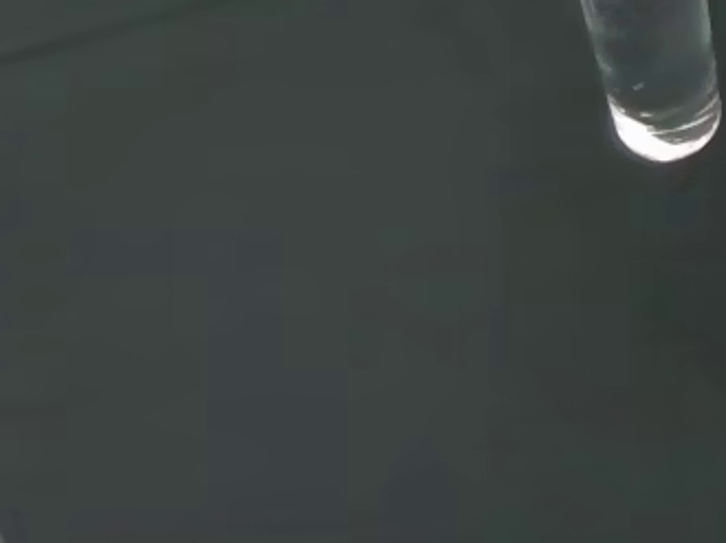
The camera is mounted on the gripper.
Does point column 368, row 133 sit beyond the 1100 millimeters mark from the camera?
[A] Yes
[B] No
B
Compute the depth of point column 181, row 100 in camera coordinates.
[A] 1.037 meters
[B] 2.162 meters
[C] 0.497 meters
C
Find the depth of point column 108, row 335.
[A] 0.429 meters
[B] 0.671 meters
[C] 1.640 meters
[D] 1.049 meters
A
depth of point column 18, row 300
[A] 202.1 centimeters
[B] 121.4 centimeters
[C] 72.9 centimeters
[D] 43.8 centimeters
D
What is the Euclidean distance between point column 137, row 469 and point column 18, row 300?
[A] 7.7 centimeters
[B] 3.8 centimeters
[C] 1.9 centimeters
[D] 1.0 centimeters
A
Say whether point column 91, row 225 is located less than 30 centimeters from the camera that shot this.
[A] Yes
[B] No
B
